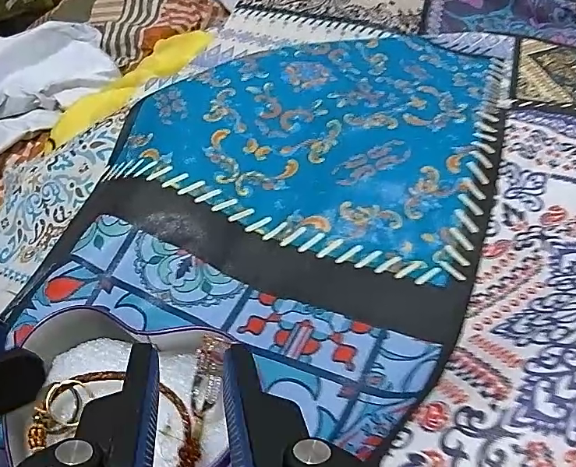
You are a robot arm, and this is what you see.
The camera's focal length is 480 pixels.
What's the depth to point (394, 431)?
About 0.151 m.
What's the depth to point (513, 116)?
About 0.265 m.
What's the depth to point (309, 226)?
About 0.245 m.
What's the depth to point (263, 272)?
About 0.233 m.
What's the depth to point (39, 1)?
About 1.238 m.
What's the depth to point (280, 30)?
About 0.510 m.
